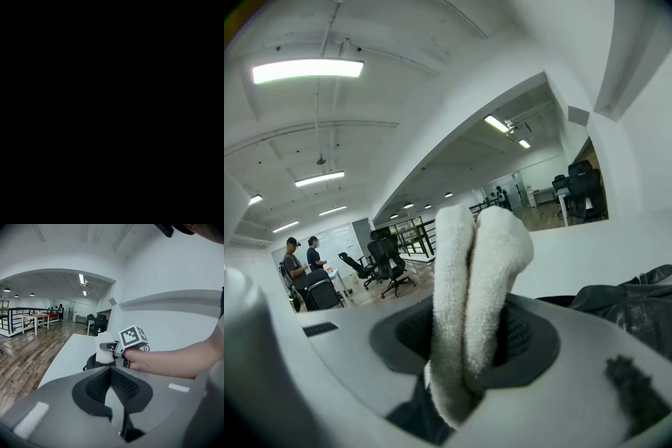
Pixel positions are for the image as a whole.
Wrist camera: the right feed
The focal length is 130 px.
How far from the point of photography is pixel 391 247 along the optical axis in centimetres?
215.2

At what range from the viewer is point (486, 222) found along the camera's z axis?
84 millimetres

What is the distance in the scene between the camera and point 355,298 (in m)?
2.549

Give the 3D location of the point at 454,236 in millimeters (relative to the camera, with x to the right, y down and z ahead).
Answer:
(4, 8, 81)

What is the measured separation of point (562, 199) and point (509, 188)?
3330mm

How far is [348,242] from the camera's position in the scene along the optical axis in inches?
220.28

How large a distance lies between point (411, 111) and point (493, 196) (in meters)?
4.124

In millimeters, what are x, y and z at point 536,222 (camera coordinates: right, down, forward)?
(2441, -47, 3149)

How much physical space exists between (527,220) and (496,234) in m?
4.450

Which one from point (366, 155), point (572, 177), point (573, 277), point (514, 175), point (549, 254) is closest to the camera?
point (573, 277)

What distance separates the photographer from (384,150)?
3.483 metres

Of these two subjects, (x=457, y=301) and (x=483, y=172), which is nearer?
(x=457, y=301)

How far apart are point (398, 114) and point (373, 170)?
9.297ft

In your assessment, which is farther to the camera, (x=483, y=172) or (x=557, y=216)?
(x=483, y=172)

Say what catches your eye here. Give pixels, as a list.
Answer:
- cloth (471, 297)

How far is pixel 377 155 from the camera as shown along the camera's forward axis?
3.903m

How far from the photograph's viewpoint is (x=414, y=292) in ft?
6.809

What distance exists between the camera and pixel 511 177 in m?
4.767
